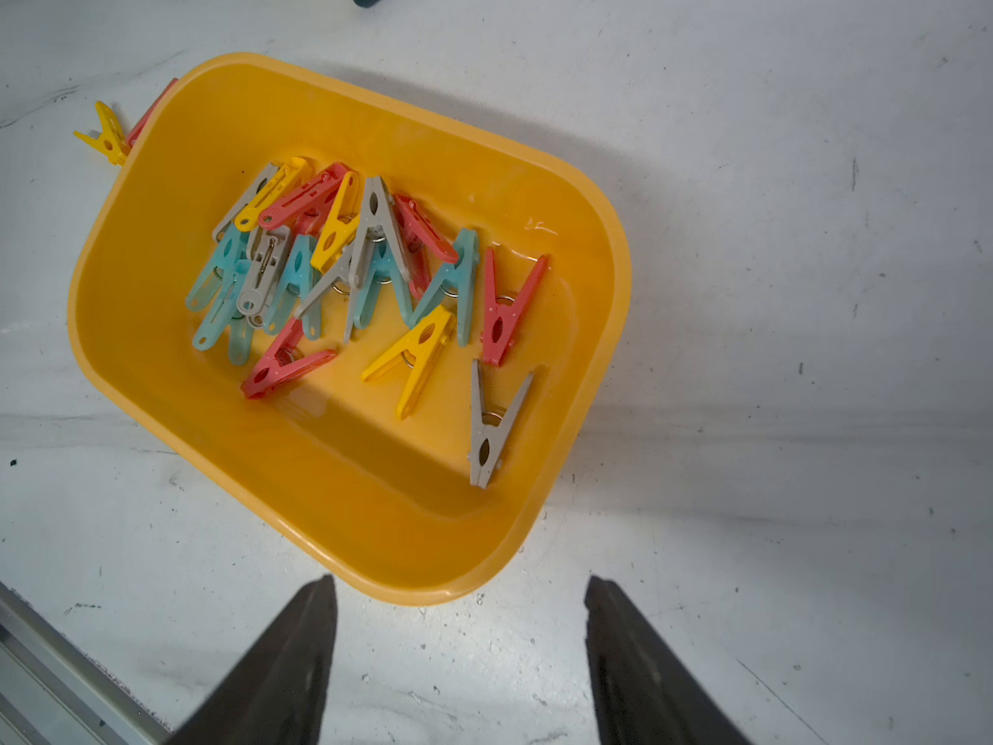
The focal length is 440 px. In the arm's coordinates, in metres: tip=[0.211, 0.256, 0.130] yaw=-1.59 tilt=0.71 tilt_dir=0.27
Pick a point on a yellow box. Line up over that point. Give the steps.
Yellow box: at (357, 479)
Going straight down, the gripper lands at: (503, 553)
Gap right in the image: about -0.083 m
Gap up in the image: about 0.018 m
Image right, in the arm's axes = (cos(yaw), sin(yaw)) = (cos(-1.59), sin(-1.59)) = (-0.019, -1.000)
Image up, in the arm's axes = (-sin(yaw), cos(yaw)) = (1.000, -0.019)
Move = gap right * image right + gap up * image up = -0.083 * (-0.019, -1.000) + 0.018 * (1.000, -0.019) = (0.020, 0.083) m
Target = tip + move = (0.211, 0.256) + (0.020, 0.083) = (0.231, 0.339) m
Distance to move = sqrt(0.020^2 + 0.083^2) = 0.085 m
Lined up already (within 0.02 m)? 0.085 >= 0.02, so no
